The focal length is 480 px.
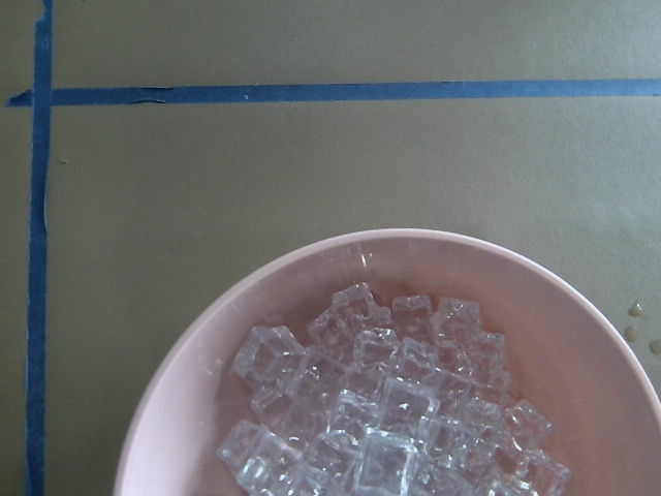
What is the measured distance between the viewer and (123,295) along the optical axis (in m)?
0.263

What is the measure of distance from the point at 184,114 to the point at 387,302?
0.157m

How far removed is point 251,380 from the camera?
226 mm

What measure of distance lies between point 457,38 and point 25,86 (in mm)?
253

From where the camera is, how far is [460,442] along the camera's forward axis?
0.222 meters

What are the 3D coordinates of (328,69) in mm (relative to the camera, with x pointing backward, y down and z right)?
(-282, -104, -2)

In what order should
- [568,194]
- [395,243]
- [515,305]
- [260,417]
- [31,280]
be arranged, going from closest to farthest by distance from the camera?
[395,243], [515,305], [260,417], [31,280], [568,194]

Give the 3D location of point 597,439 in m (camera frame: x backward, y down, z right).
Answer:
(-0.204, 0.083, 0.114)

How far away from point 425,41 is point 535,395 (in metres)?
0.207

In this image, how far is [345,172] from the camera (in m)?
0.277

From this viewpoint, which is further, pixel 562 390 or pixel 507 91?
pixel 507 91

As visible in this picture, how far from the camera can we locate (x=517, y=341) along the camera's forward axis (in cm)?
22.6

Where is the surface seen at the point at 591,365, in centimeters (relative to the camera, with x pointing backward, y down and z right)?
(-19.3, 4.8, 10.5)

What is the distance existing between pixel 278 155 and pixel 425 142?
0.284ft

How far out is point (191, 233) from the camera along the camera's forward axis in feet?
0.882

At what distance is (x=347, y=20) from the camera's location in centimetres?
28.5

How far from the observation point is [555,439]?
22.6cm

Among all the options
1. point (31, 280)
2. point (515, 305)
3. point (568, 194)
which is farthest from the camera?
point (568, 194)

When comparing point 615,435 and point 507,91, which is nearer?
point 615,435

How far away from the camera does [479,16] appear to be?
0.291 meters

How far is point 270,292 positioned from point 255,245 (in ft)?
0.274

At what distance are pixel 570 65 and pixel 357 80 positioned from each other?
0.132 m

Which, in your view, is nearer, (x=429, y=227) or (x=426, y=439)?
(x=426, y=439)
